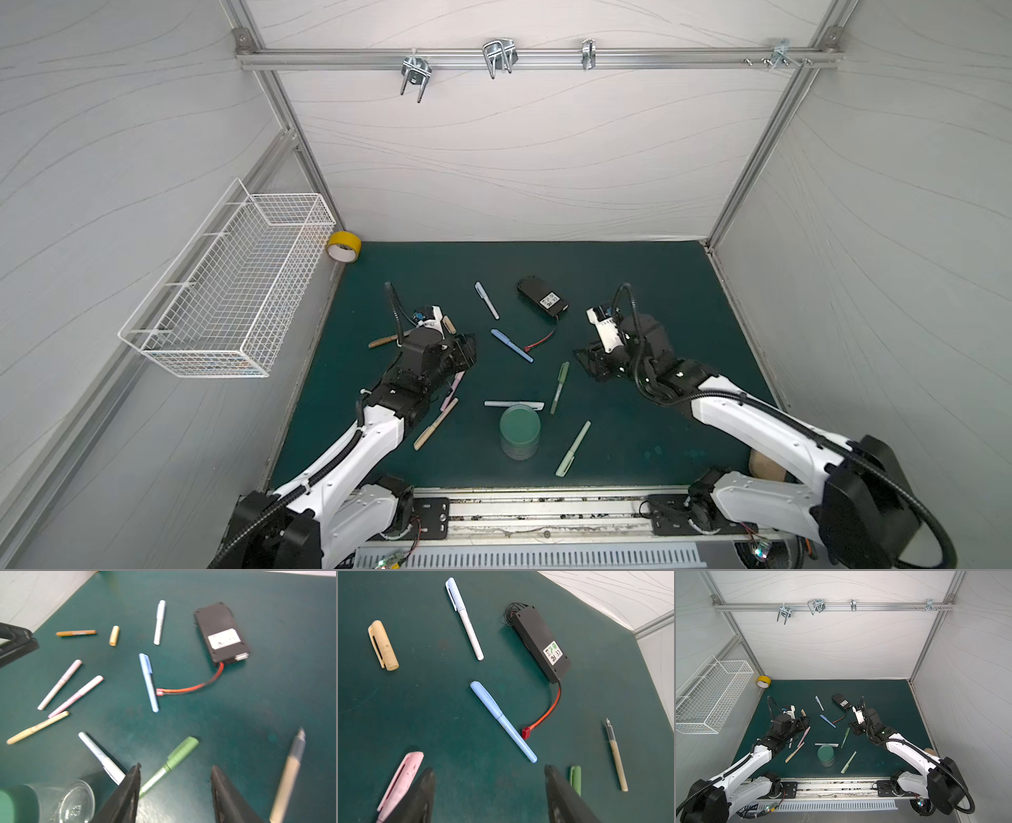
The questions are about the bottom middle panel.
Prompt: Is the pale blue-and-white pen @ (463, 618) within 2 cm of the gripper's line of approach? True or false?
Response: False.

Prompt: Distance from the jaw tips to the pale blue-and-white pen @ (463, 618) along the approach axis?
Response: About 9.6 in along the axis.

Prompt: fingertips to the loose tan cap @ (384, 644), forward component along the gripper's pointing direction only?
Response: Approximately 5.9 in.

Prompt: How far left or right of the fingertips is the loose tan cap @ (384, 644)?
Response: 4.6 in to the left, roughly.

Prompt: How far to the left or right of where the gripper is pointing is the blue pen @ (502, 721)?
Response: Looks like 0.9 in to the right.

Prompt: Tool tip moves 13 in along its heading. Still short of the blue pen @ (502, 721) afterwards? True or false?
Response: False.

